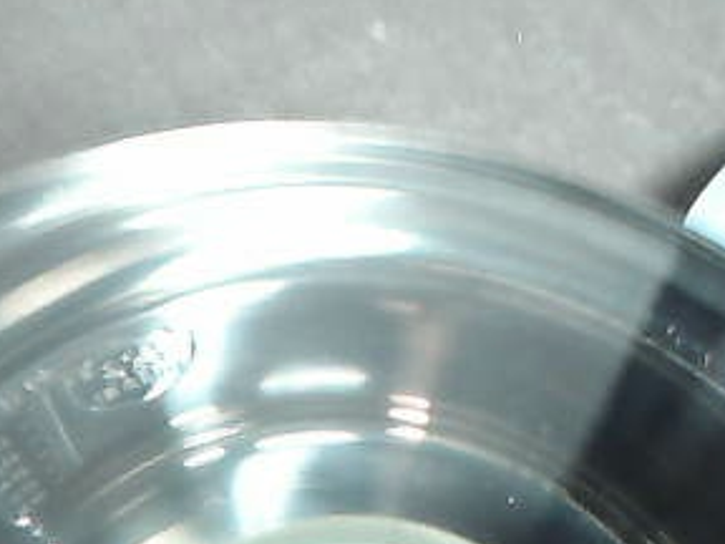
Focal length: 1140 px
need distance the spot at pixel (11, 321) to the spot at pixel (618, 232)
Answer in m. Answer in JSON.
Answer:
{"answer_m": 0.118}
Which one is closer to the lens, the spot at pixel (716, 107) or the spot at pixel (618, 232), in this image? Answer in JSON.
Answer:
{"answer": "spot at pixel (618, 232)"}
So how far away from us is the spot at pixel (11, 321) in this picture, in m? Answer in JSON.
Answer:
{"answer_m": 0.211}
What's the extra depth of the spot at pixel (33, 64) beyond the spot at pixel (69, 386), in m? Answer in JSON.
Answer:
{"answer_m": 0.196}
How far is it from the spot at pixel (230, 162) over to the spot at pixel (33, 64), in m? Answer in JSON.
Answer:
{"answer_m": 0.215}
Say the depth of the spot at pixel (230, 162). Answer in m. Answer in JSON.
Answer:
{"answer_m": 0.225}
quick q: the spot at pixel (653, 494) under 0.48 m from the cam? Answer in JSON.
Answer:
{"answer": true}
